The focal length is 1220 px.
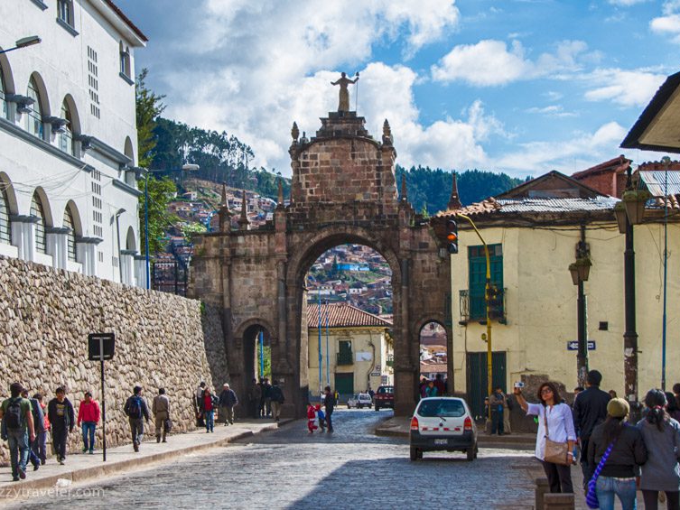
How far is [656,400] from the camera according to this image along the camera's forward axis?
12.2 metres

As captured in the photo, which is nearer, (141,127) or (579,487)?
(579,487)

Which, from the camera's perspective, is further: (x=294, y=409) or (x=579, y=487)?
(x=294, y=409)

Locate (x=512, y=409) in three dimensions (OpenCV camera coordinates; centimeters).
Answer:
(511, 457, 3602)

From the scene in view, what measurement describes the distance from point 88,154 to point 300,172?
623 inches

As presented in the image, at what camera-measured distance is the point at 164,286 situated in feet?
203

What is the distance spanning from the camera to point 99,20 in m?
39.3

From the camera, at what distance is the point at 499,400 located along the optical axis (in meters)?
33.9

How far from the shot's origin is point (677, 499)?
11.6 meters

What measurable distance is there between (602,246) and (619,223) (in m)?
17.4

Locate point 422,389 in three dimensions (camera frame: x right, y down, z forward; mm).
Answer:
(3158, 5172, 46732)

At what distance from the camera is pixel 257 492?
17683mm

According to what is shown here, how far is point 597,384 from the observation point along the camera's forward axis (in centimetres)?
1476

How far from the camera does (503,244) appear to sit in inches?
1524

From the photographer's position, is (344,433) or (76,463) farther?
(344,433)

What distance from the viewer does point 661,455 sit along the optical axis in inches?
454

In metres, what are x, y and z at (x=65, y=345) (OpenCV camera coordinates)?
(-6.23, 2.05, 27.54)

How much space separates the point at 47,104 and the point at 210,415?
11.5 metres

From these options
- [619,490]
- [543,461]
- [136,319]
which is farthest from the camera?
[136,319]

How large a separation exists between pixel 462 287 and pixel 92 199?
12500 mm

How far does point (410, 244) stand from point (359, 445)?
19994mm

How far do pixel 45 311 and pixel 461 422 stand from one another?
30.6 feet

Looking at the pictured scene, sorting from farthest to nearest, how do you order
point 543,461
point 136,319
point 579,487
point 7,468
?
point 136,319 → point 7,468 → point 579,487 → point 543,461
